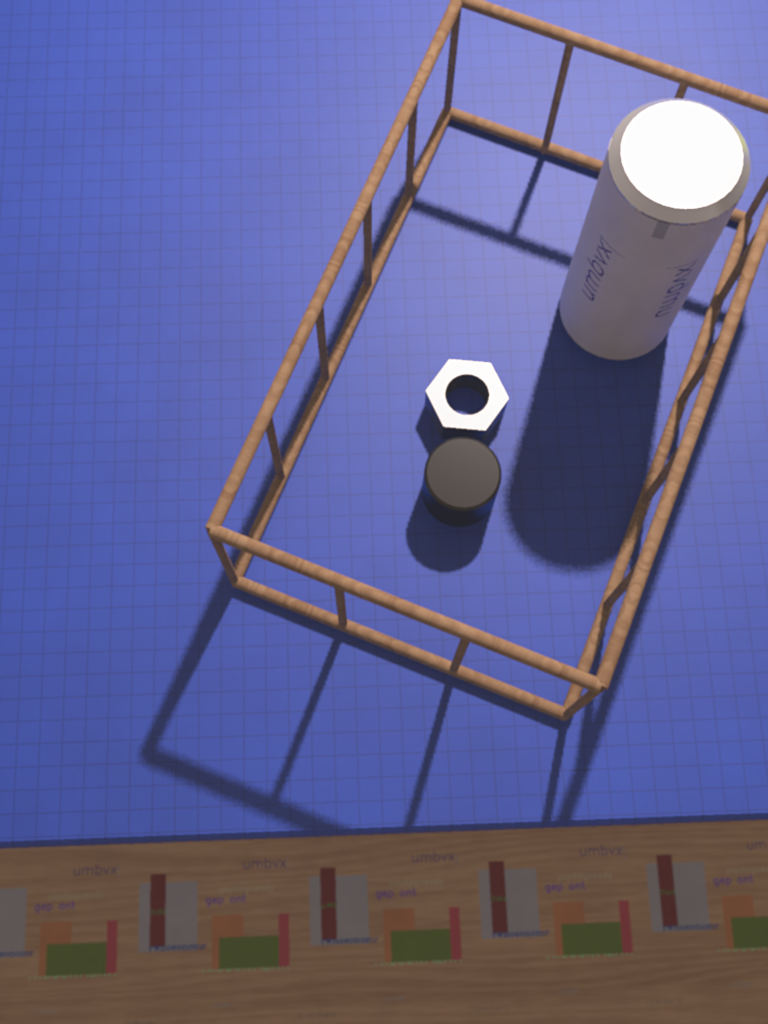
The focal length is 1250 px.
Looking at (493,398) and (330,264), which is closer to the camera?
(330,264)

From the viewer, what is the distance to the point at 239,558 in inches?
21.59

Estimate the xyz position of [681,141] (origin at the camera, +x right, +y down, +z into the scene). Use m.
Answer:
(0.110, -0.137, 0.463)

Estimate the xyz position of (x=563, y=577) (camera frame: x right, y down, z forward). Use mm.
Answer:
(80, 29, 554)

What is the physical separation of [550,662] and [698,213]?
17.2 centimetres

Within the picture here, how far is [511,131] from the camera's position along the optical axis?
24.00 inches

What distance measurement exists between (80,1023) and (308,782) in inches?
39.53

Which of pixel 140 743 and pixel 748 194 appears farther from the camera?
pixel 748 194

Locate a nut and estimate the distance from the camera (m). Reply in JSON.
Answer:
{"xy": [475, 381], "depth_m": 0.569}

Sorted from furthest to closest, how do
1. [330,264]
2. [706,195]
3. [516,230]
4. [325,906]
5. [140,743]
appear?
[325,906] → [516,230] → [140,743] → [330,264] → [706,195]

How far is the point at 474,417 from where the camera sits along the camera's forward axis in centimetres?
55.6

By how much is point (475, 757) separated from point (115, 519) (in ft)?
0.62

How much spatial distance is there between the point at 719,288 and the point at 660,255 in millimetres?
117

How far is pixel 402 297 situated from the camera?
0.59 meters

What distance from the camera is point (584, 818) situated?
1.721 ft

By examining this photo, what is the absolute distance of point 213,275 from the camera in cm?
59.3

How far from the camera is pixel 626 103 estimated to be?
622mm

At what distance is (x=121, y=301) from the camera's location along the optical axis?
589mm
